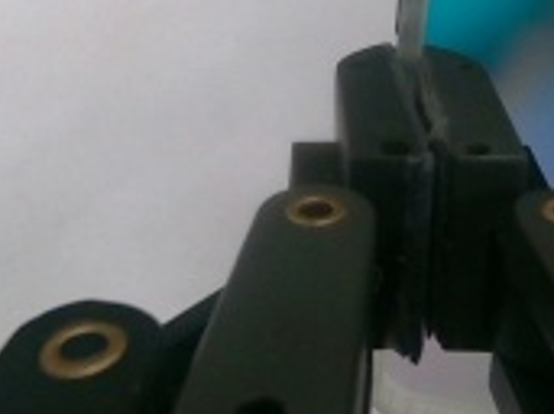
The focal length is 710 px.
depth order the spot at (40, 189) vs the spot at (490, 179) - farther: The spot at (40, 189)
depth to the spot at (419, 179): 8.7 centimetres
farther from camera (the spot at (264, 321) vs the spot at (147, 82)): The spot at (147, 82)
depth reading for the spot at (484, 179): 8.3 centimetres
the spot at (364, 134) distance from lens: 9.2 centimetres
